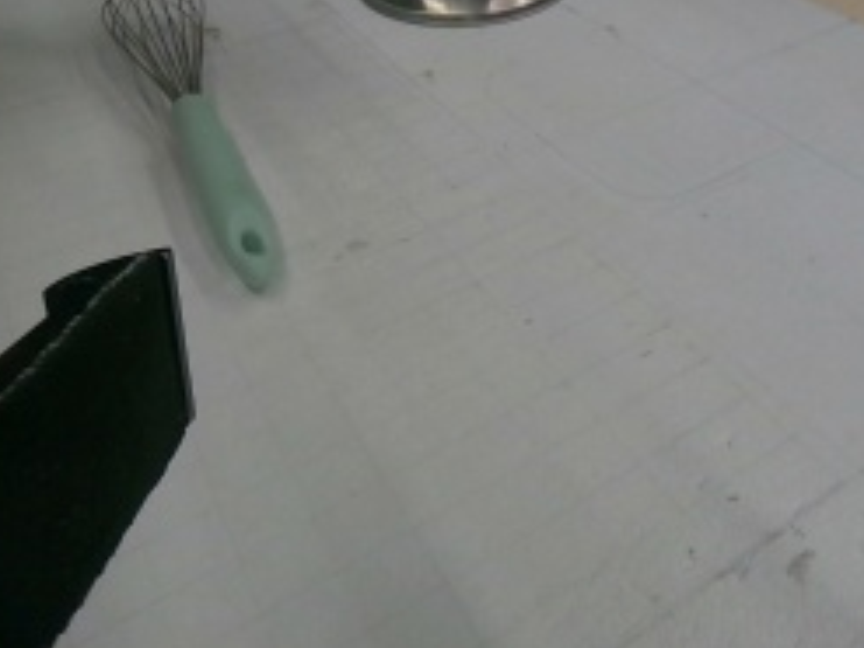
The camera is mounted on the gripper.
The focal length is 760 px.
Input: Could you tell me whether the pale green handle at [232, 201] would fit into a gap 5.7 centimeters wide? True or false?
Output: True.
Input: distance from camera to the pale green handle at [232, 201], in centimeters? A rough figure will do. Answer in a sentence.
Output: I'd say 31 centimeters.
